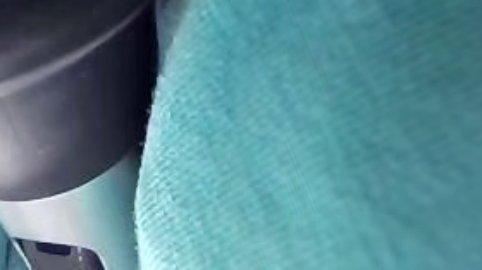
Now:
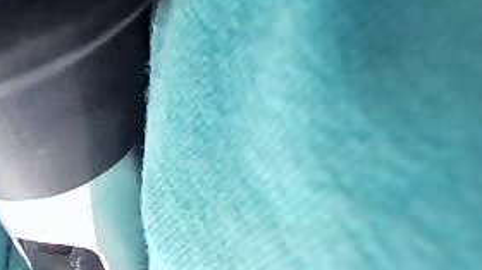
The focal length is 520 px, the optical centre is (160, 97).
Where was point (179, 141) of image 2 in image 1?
moved
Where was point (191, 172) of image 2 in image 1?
moved
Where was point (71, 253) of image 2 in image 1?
on the gripper
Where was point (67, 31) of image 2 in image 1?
on the gripper
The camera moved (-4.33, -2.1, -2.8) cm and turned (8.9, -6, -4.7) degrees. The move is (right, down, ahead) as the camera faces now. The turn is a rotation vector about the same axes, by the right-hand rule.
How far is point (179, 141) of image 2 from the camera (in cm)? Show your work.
In image 1: it moved, so can't triangulate
Depth by eye ≈ 6.2 cm
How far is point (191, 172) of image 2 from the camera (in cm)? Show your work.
In image 1: it moved, so can't triangulate
Depth by eye ≈ 6.1 cm
